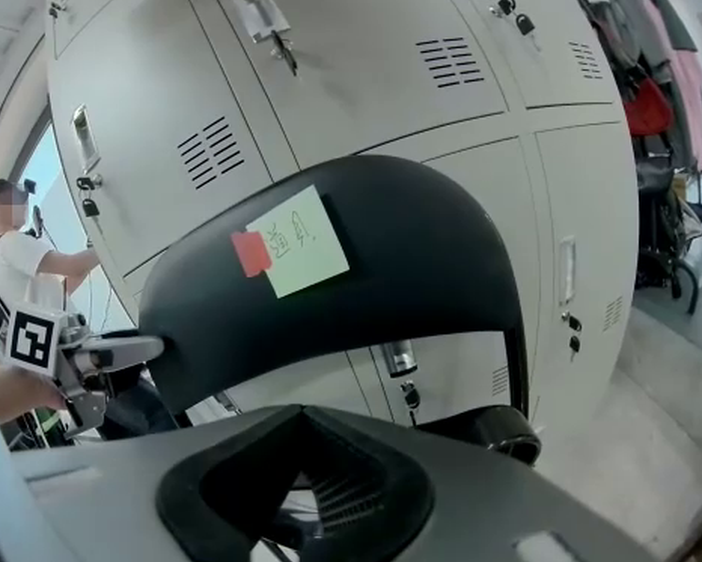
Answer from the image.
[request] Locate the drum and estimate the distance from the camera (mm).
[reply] Drum not found.
